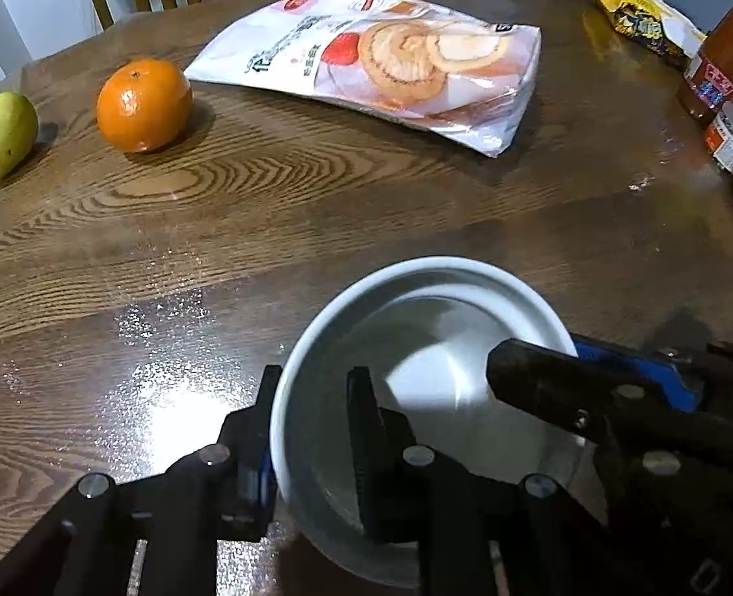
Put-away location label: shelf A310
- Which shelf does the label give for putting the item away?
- The label gives shelf A310.
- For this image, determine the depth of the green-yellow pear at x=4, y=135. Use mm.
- 166 millimeters
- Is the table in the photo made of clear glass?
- No, the table has a brown wood-grain surface.
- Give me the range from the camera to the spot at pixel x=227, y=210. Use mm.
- 195 millimeters
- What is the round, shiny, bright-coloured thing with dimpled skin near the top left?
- An orange
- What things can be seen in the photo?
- Bowl, orange, green fruit, food packages, jars, table, black gripper
